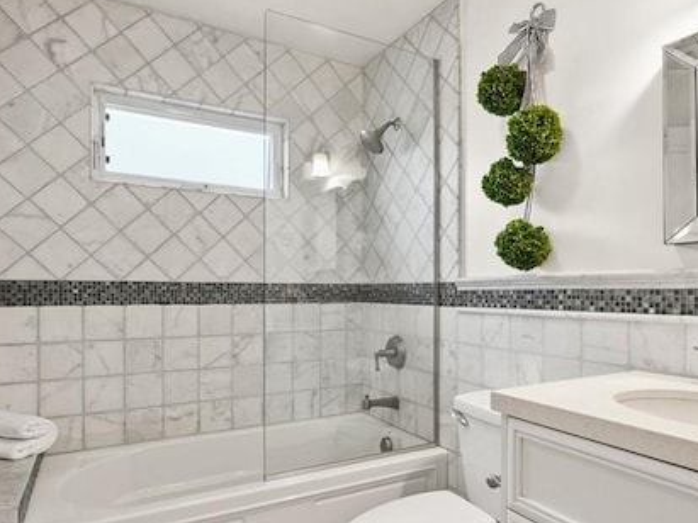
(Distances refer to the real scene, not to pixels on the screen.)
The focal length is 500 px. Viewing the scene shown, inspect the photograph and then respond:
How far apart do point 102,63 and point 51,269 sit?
1.01 meters

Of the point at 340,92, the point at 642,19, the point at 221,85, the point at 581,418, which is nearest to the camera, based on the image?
the point at 581,418

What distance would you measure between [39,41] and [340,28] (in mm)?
1409

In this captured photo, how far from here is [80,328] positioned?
2.42 m

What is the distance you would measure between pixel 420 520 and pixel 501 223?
1.17m

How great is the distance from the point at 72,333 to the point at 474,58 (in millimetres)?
2217

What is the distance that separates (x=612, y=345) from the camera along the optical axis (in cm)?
150

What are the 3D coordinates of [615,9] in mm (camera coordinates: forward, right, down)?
(1578, 859, -805)

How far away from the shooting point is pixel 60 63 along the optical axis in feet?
8.11

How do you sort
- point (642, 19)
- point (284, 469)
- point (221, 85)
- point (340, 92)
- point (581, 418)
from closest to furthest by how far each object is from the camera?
point (581, 418), point (642, 19), point (284, 469), point (340, 92), point (221, 85)

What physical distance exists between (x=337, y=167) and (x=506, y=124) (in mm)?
753

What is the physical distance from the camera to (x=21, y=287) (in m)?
2.34

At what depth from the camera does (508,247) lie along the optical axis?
1.80 m

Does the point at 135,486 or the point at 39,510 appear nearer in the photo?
the point at 39,510

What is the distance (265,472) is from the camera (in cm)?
194

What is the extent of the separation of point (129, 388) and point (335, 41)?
1898 millimetres

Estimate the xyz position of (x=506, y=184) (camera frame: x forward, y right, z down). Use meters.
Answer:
(1.83, 0.59, -0.29)

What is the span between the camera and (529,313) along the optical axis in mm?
1825

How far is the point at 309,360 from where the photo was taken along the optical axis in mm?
2166

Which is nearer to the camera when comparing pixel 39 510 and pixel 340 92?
pixel 39 510

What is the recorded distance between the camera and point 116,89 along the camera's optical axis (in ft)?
8.44

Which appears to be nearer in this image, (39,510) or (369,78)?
(39,510)

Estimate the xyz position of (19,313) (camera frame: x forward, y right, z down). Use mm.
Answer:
(2330, -1438, 236)
